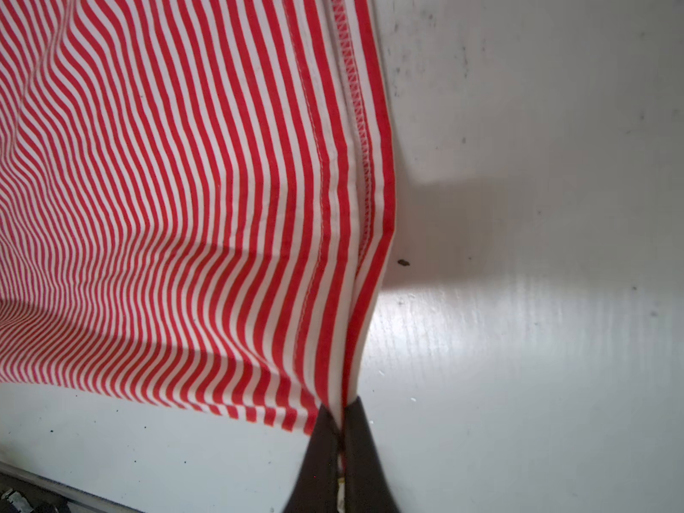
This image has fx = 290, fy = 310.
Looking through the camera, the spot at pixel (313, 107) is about 12.1cm away.
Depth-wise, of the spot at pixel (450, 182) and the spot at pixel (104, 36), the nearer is the spot at pixel (450, 182).
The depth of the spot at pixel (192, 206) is 15.8cm.
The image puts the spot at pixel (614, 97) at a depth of 9.2cm.
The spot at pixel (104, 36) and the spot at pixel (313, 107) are 12.7cm apart.
